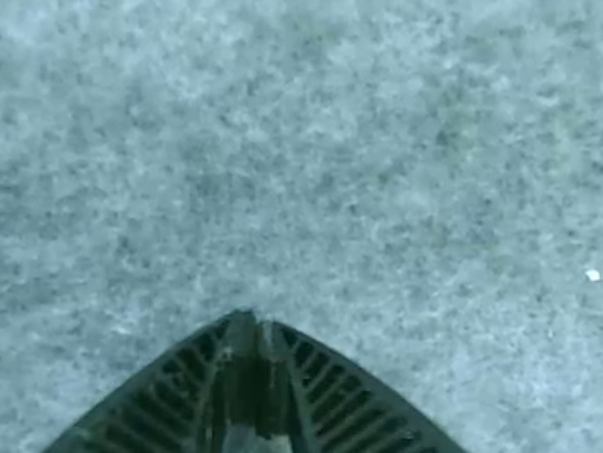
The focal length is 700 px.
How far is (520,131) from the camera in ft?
0.44

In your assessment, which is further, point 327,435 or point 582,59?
point 582,59

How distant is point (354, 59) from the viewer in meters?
0.13

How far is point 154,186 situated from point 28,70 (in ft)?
0.10

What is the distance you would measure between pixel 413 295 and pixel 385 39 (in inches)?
1.93

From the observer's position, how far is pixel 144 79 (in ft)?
0.40

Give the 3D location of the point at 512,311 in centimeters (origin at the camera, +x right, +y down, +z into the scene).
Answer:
(4.1, 1.6, 13.5)

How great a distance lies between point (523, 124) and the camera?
13.3cm

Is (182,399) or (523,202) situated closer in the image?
(182,399)

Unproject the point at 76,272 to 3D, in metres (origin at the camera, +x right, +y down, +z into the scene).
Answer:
(-0.041, 0.008, 0.131)

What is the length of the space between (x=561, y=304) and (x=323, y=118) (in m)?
0.06

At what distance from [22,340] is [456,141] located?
0.09 meters

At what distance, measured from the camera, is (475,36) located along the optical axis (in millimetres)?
132

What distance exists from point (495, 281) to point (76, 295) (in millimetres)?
79

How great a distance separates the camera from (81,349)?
5.18 inches

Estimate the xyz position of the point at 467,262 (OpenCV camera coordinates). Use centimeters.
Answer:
(3.2, 0.7, 13.5)

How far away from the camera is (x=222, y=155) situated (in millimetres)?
132

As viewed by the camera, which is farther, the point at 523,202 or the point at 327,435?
the point at 523,202

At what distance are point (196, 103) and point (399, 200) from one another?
0.04 metres

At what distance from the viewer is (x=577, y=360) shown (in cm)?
13.4

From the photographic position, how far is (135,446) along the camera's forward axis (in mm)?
97
